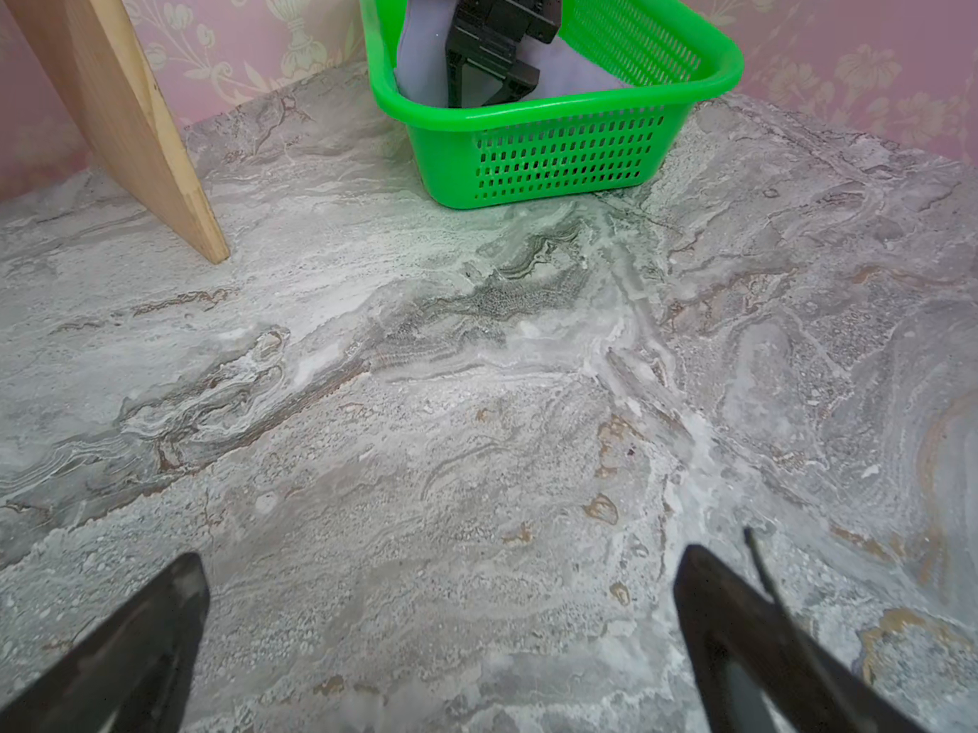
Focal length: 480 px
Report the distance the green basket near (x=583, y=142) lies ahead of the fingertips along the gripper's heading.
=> Roughly 11.5 inches
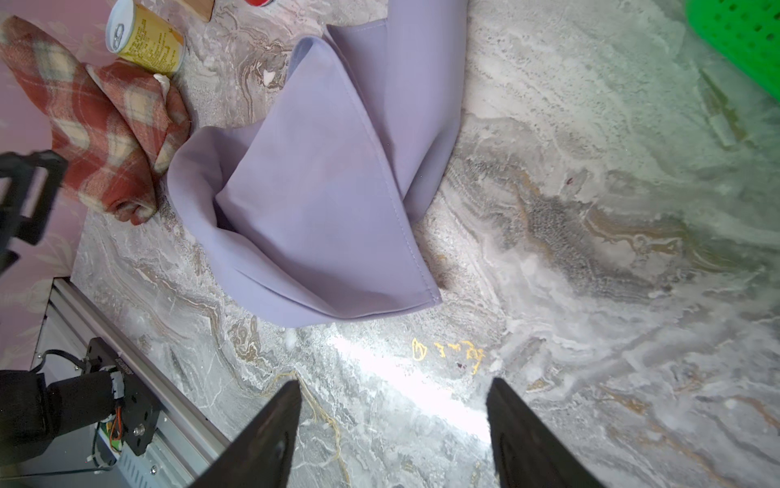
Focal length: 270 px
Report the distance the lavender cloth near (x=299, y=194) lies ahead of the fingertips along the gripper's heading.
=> Roughly 6.4 inches
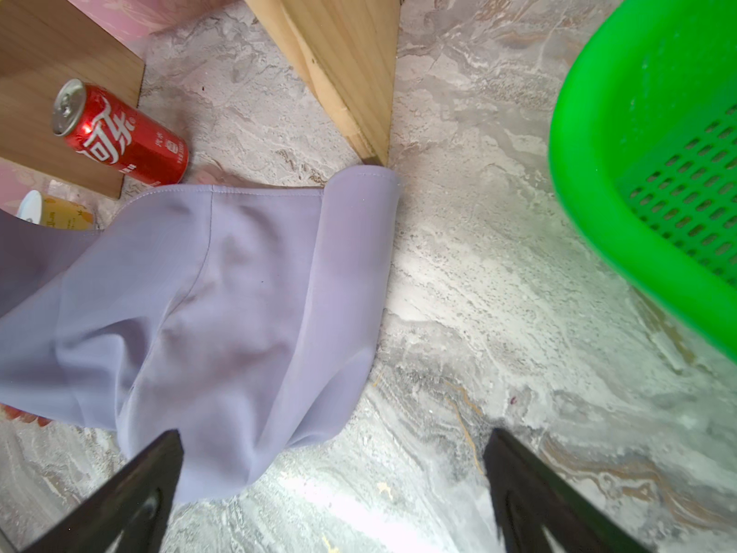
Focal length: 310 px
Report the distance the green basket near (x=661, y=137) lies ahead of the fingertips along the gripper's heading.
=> Roughly 5.3 inches
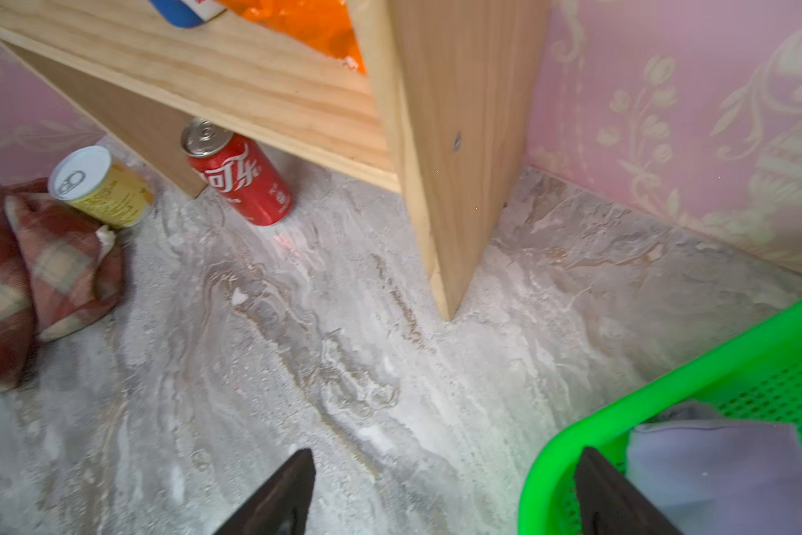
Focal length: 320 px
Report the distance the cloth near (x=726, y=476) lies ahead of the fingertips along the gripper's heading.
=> Roughly 2.8 inches
